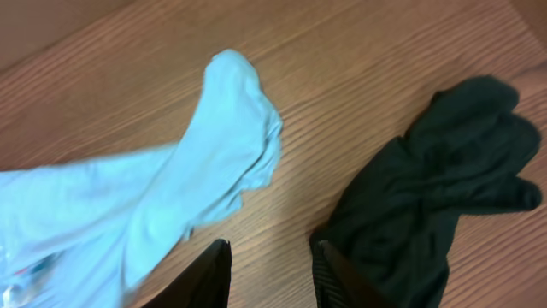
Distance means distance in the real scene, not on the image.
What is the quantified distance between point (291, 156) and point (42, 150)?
34.4cm

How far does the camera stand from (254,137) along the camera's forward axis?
14.52 inches

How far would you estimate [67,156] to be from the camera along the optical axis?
37.8 centimetres

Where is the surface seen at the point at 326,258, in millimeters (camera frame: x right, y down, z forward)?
(16, 30, 78)

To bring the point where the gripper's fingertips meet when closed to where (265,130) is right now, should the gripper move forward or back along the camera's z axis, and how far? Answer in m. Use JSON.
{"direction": "forward", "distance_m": 0.274}

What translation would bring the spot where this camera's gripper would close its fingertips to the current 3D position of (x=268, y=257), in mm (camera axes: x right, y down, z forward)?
(-3, 101, 267)

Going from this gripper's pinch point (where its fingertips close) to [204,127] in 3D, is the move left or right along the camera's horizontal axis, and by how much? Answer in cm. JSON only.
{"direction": "left", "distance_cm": 9.1}

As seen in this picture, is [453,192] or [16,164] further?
[16,164]

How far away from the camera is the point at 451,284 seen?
1.162 ft

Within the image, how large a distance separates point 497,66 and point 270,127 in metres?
0.329

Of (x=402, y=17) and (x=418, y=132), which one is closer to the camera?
(x=418, y=132)

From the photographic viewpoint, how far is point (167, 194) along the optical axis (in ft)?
1.216

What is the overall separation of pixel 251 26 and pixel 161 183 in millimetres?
253

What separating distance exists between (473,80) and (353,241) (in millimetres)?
249

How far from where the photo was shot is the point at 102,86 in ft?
1.271

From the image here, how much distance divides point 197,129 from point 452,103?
12.99 inches

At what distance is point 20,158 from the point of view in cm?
37.9

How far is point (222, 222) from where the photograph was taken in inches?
14.43

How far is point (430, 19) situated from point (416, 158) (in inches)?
8.07

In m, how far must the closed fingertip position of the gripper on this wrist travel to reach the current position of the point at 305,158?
0.284

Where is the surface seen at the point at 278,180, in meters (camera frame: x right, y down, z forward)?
(0.009, 0.036, 0.371)

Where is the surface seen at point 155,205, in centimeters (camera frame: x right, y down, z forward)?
(-15.4, 7.1, 36.9)

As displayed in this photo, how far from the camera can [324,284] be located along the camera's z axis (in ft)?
0.272

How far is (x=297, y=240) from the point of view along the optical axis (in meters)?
0.363

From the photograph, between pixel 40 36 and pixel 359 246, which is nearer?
pixel 359 246
